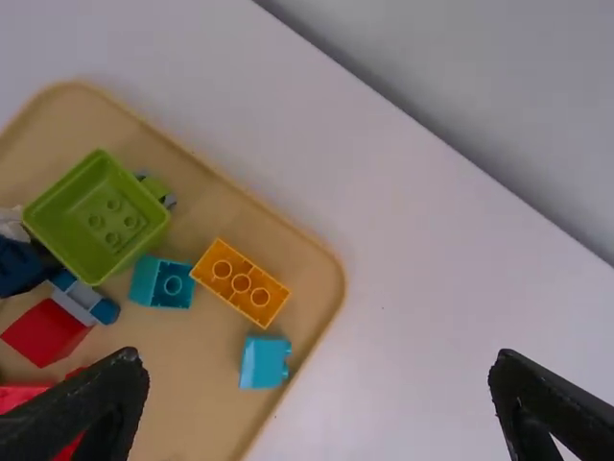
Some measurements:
Must the jaws be moved left so they line up with the orange block?
Answer: Yes
How far ahead along the tool axis is the orange block from the TCP?
Answer: ~15.0 centimetres
